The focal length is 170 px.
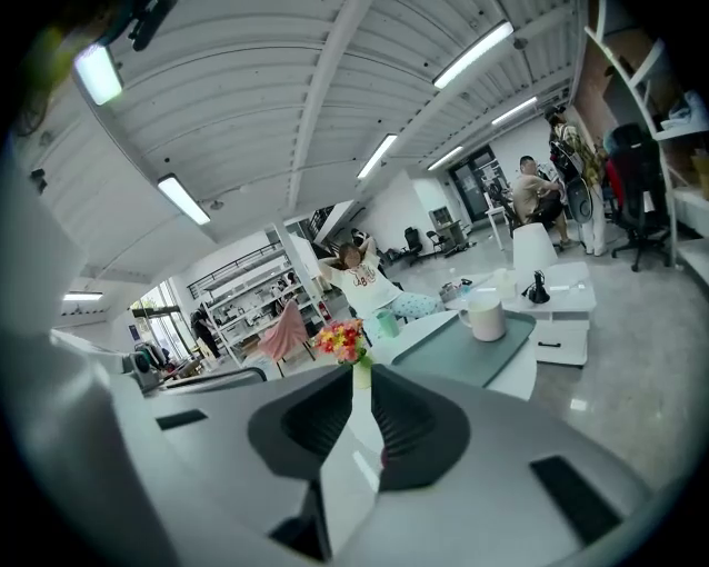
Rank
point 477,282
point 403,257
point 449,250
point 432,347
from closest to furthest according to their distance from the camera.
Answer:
point 432,347, point 477,282, point 449,250, point 403,257

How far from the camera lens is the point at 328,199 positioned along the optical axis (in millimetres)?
4251

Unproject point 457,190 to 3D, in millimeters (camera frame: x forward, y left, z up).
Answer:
(4681, -3441, 3136)

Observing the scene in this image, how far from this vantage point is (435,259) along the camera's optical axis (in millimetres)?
4439

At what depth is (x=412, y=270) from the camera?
15.078ft

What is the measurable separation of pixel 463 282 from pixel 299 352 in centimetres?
269.9

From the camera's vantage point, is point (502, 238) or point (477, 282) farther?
point (502, 238)

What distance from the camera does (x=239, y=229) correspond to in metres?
3.424

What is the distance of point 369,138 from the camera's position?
2547 millimetres

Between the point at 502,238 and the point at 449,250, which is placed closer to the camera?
the point at 502,238

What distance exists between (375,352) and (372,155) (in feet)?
10.522

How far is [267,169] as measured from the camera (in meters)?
2.241

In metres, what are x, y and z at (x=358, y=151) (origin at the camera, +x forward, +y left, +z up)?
(2.859, -0.061, 2.641)

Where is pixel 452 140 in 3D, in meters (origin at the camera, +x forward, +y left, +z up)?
(3.298, -2.628, 3.875)

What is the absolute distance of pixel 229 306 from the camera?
3125 millimetres

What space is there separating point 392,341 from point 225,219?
389.5 centimetres

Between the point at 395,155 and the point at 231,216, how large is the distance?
3928 mm

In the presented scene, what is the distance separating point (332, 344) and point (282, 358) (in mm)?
2757

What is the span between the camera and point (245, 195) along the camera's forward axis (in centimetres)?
253.8

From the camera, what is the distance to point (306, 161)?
2.536 meters

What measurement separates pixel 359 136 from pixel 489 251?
328.2cm

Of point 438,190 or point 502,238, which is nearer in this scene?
point 502,238

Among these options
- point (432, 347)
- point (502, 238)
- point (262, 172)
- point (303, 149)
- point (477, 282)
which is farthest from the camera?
point (502, 238)
